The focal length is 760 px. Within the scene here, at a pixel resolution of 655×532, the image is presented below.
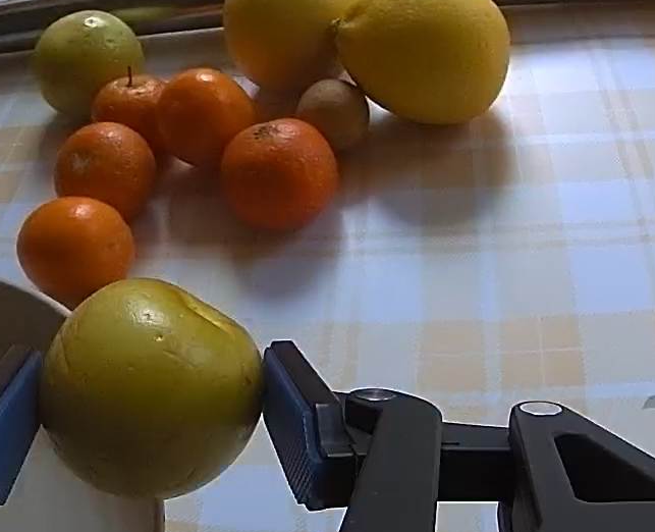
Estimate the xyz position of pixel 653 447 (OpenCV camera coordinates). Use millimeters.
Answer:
(94, 52, 197)

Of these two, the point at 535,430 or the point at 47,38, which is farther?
the point at 47,38

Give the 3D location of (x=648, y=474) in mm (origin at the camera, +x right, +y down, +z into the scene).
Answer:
(38, 25, 81)

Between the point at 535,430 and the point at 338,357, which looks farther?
the point at 338,357

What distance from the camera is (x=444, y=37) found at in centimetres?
25.2

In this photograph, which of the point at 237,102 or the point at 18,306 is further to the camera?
the point at 237,102

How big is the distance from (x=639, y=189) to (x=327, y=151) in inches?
4.46

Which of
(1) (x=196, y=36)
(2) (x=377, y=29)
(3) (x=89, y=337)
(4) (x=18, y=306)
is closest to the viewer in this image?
(3) (x=89, y=337)

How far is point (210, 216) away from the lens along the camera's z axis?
0.28 m

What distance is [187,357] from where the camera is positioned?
0.12 meters

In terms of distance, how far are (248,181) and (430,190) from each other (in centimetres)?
6.6

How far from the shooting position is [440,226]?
10.16 inches

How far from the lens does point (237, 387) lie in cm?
12.9

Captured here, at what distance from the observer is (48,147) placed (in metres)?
0.31

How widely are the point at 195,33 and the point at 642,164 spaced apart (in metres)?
0.21

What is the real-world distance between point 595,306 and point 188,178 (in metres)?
0.16

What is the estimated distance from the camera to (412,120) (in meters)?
0.29

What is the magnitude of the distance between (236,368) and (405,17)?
0.17m

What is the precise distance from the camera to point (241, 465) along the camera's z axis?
211mm

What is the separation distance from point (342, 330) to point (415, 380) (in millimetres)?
29

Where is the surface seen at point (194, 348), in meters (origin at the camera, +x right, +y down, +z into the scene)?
(-0.022, 0.014, 0.126)

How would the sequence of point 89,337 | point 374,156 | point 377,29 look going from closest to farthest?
point 89,337, point 377,29, point 374,156

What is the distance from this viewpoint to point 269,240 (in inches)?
10.39
